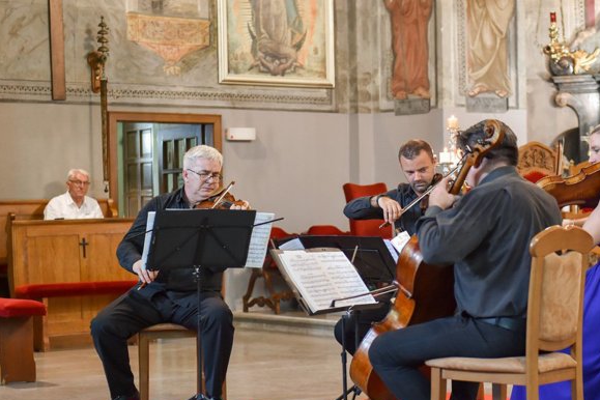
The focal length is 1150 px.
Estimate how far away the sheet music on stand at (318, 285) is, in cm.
435.9
